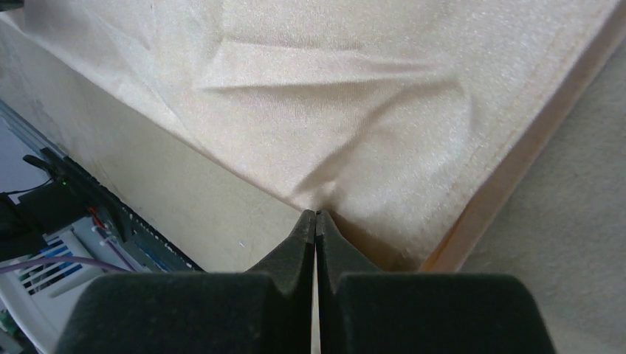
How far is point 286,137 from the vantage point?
0.147 metres

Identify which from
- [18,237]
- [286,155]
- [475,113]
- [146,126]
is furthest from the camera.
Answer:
[18,237]

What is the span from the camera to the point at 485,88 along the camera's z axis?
0.087 m

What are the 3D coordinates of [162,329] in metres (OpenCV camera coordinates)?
(-0.015, 0.014, 0.030)

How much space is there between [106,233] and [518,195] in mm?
617

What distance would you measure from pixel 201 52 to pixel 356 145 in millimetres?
89

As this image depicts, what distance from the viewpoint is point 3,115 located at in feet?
1.883

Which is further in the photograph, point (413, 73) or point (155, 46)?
point (155, 46)

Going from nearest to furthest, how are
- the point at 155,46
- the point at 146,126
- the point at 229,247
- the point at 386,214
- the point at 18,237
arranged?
the point at 386,214
the point at 155,46
the point at 146,126
the point at 229,247
the point at 18,237

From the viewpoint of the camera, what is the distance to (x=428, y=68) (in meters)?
0.093

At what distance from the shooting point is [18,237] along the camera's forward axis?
0.385m

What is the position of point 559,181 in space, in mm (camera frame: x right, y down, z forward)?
(66, 0, 86)

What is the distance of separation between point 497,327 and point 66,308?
33.77 inches

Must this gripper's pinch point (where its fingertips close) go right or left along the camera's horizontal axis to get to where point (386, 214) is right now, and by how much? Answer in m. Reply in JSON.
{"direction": "right", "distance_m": 0.029}

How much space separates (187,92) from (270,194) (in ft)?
0.239

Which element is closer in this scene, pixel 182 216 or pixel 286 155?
pixel 286 155

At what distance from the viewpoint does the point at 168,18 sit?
0.154 metres

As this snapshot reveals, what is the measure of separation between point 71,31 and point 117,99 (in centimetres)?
5.4

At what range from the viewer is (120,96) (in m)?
0.222

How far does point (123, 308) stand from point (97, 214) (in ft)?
1.662

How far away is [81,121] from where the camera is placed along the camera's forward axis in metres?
0.321

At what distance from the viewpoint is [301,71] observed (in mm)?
121

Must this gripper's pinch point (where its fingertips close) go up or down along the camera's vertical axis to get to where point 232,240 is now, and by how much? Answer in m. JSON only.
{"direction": "down", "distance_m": 0.028}

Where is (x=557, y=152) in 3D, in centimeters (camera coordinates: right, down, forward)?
(6.3, -0.8, 8.3)

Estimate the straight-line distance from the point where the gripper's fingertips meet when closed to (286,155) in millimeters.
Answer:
31

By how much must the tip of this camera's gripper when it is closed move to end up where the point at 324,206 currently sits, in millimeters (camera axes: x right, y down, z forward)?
(4, -4, 2)

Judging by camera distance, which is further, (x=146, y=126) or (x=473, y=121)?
(x=146, y=126)
